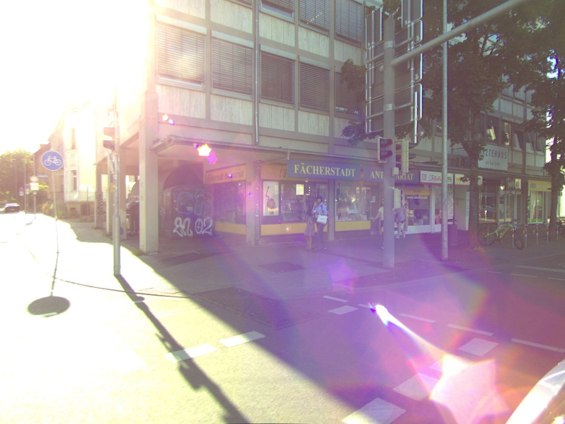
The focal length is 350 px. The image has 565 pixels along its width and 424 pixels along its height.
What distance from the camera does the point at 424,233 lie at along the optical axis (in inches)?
660

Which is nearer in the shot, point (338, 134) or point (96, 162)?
point (338, 134)

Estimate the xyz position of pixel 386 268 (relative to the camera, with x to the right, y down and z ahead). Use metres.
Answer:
(2.53, 1.31, 8.71)

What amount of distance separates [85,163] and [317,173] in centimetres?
2643

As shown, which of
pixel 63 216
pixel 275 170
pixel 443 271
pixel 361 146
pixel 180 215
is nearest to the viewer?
pixel 443 271

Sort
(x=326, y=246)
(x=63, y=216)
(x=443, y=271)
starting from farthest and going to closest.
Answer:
1. (x=63, y=216)
2. (x=326, y=246)
3. (x=443, y=271)

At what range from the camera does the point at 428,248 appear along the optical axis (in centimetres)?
1205

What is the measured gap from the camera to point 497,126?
22582 millimetres

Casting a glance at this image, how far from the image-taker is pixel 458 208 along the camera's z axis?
20.8 meters

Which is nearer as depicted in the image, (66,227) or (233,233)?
(233,233)

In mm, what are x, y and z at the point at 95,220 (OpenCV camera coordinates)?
(-10606, 470, 19501)

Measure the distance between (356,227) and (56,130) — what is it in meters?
58.1

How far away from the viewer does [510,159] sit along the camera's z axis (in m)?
23.2

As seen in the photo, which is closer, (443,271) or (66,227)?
(443,271)

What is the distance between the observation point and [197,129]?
11.1m

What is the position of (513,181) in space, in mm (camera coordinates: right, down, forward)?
(12903, -1665, 20099)

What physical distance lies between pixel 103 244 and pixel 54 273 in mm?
4724

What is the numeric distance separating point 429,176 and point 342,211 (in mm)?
3949

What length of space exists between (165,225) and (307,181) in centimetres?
613

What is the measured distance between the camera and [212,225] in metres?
14.8

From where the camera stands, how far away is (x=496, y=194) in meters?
24.7

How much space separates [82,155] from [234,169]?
2323cm

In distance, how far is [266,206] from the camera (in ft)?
41.5
